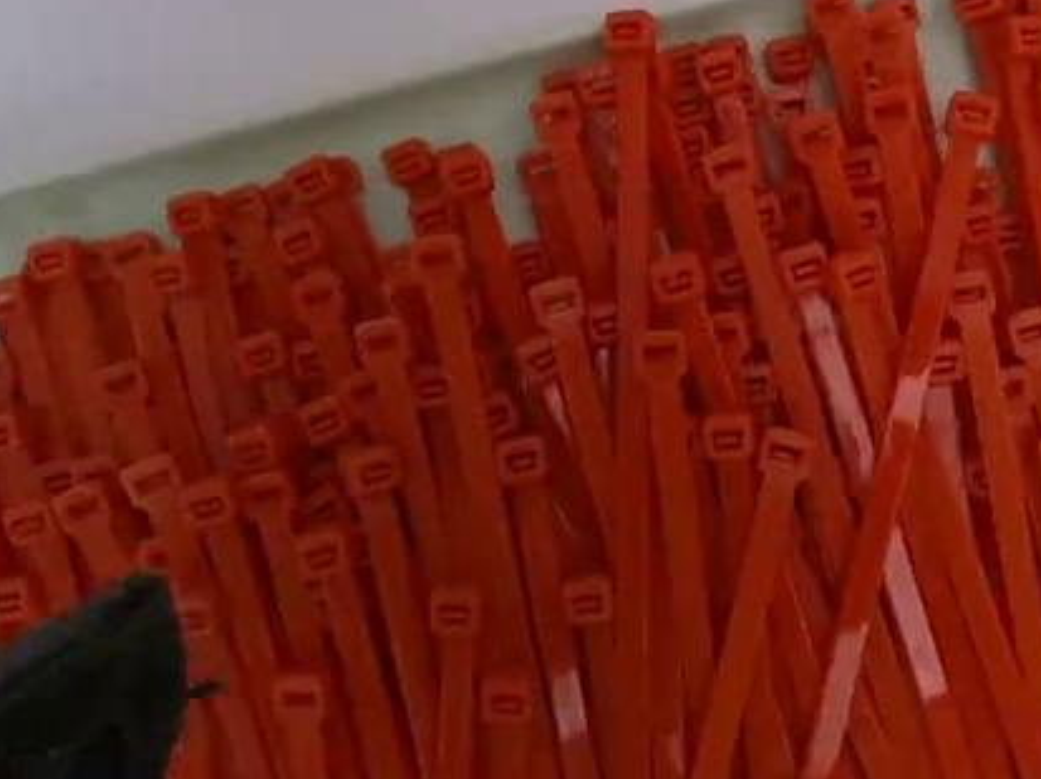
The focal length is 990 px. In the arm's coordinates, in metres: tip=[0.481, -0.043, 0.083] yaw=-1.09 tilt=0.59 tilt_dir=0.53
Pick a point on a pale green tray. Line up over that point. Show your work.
Pale green tray: at (132, 190)
Spot straight below the gripper: (673, 516)
Error right in the picture ~ -0.109 m
Error up in the picture ~ 0.063 m
Picture right, in the arm's axes = (cos(yaw), sin(yaw)) = (cos(-1.09), sin(-1.09)) = (0.462, -0.887)
Picture up, in the arm's axes = (-sin(yaw), cos(yaw)) = (0.887, 0.462)
Move = error right * picture right + error up * picture up = -0.109 * (0.462, -0.887) + 0.063 * (0.887, 0.462) = (0.006, 0.126) m
Target = tip + move = (0.481, -0.043) + (0.006, 0.126) = (0.487, 0.083) m
Distance to move = sqrt(0.006**2 + 0.126**2) = 0.126 m
Already lined up (within 0.02 m)? 0.126 >= 0.02, so no
